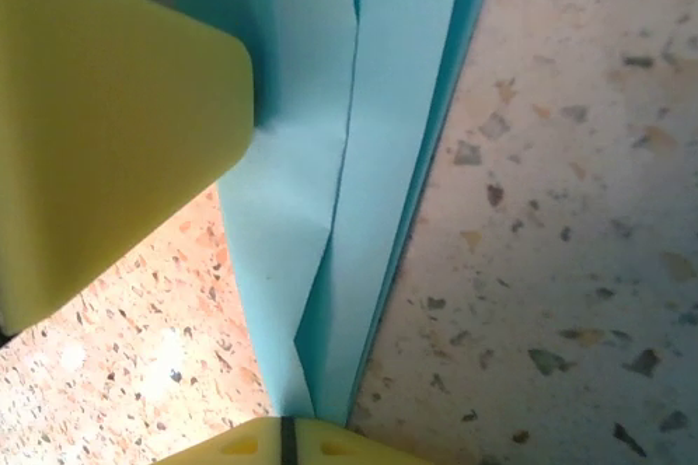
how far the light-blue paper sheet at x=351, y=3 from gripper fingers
0.069 metres

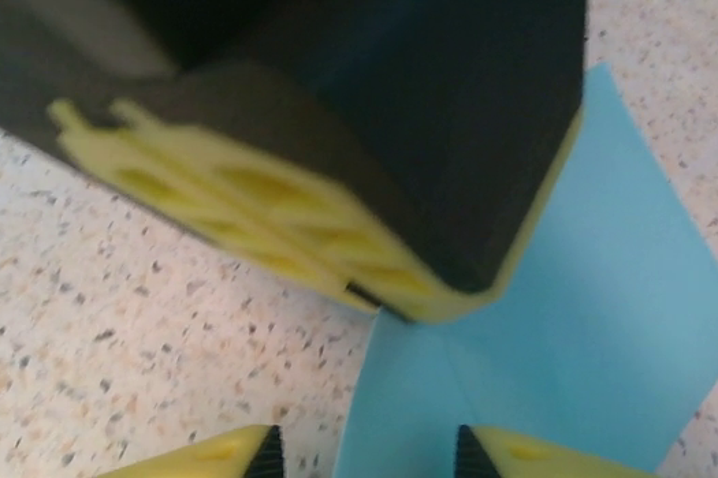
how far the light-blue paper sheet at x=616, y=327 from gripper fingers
0.089 metres

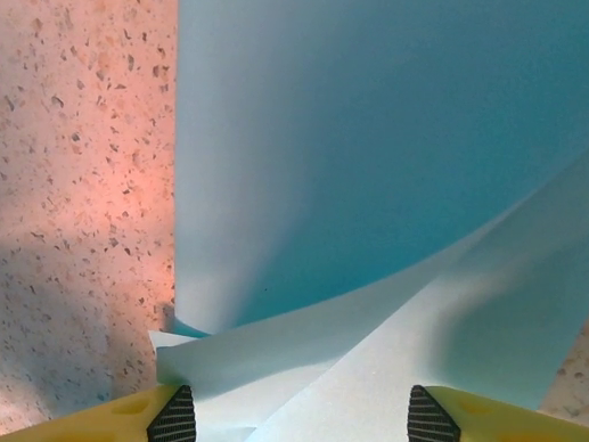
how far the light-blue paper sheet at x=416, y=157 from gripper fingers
0.056 metres

